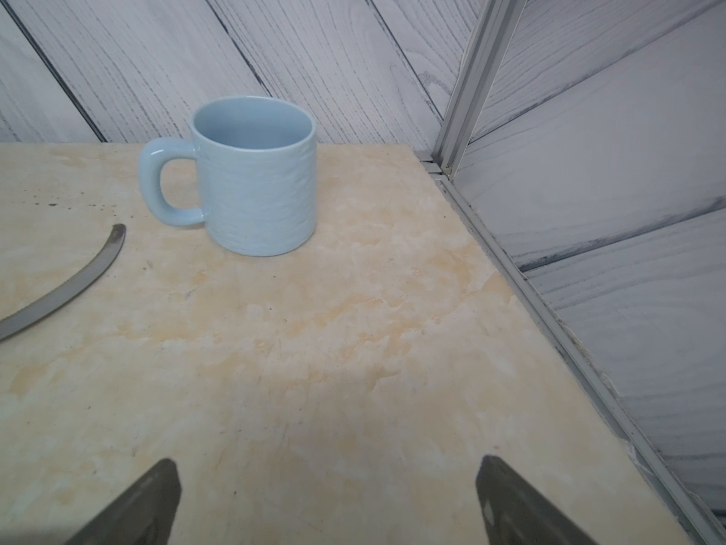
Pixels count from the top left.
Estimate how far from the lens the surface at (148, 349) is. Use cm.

17.5cm

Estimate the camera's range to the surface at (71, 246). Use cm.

21.3cm

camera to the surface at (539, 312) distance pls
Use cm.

28.3cm

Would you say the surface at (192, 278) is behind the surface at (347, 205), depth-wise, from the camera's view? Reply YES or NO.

NO

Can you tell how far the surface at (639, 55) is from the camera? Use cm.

27.5cm

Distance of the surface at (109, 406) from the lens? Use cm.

15.1cm

